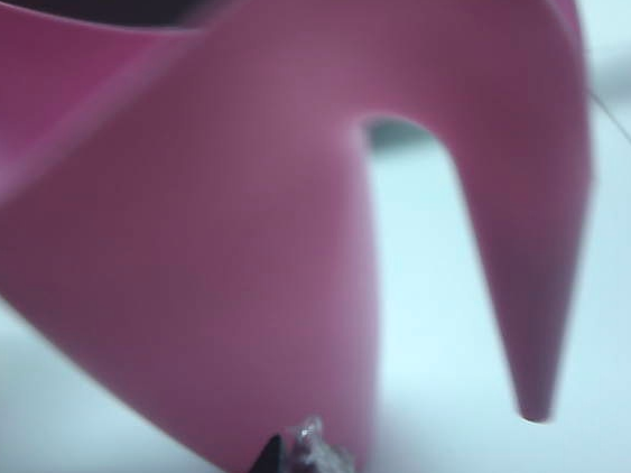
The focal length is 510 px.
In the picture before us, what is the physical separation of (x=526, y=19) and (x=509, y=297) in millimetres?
79

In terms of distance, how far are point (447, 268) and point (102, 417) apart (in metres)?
0.237

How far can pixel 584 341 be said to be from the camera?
0.859 ft

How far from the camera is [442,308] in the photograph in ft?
1.013

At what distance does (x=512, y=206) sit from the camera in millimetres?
121

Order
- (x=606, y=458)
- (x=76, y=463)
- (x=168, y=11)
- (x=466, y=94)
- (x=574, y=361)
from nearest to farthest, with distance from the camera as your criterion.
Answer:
(x=466, y=94), (x=606, y=458), (x=574, y=361), (x=76, y=463), (x=168, y=11)

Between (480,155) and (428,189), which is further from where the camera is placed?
(428,189)

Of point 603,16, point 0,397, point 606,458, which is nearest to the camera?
point 606,458

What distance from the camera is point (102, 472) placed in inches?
11.23

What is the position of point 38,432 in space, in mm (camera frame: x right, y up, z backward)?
(-172, -122, -324)

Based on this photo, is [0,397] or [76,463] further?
[0,397]

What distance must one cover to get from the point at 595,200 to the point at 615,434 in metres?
0.179

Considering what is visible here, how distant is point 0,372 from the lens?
0.383m

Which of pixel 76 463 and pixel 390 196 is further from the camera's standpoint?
pixel 390 196

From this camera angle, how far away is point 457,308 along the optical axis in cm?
30.5

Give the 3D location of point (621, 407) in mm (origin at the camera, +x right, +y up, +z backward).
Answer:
(140, -78, -228)

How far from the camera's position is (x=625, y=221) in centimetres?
32.1

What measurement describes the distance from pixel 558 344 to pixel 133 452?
0.240 metres

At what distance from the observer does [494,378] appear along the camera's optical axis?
0.259m

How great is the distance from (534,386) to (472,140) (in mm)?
97

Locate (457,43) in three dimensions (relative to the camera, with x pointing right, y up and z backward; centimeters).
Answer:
(2.7, 3.7, -9.8)

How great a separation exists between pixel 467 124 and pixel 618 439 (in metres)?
0.183

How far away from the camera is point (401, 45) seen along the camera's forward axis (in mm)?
103
